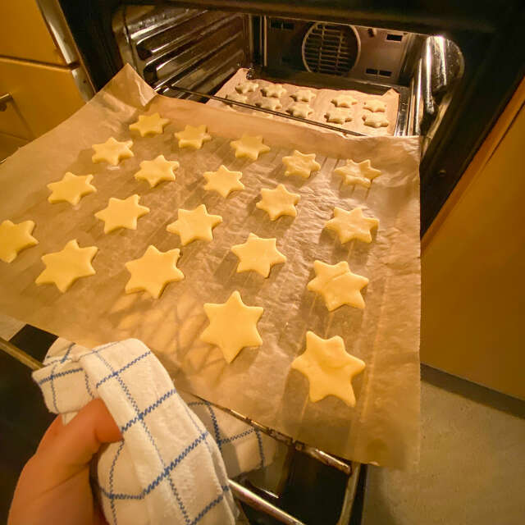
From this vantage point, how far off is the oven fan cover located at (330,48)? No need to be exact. It's 95 cm away.
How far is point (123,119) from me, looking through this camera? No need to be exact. About 83 cm.
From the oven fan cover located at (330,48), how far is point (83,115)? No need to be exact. Somewhere around 64 cm.
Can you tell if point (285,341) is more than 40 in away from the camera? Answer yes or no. No.
